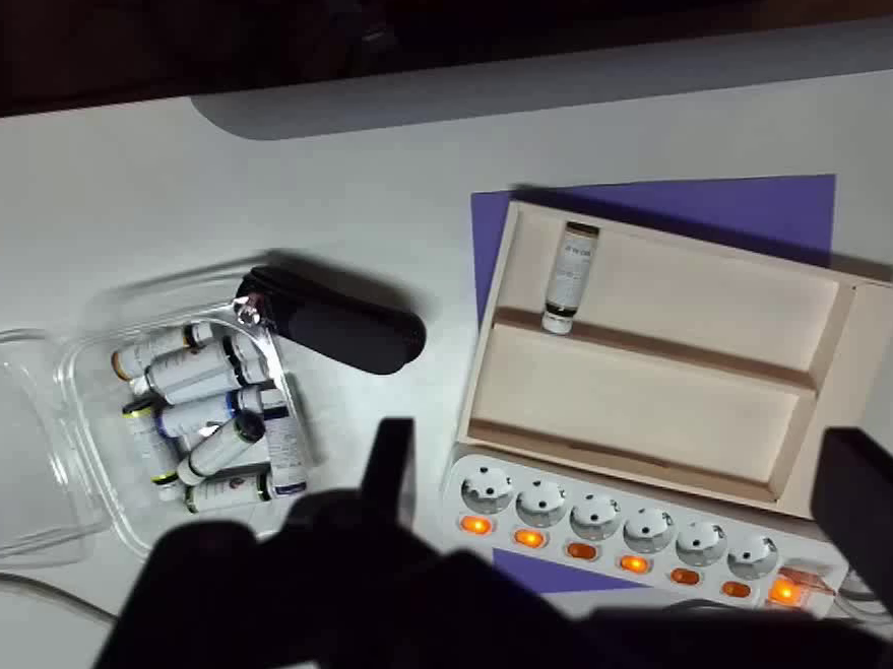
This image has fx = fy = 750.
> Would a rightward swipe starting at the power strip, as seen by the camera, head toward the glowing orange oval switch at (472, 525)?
no
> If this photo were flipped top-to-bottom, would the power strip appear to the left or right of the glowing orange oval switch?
right
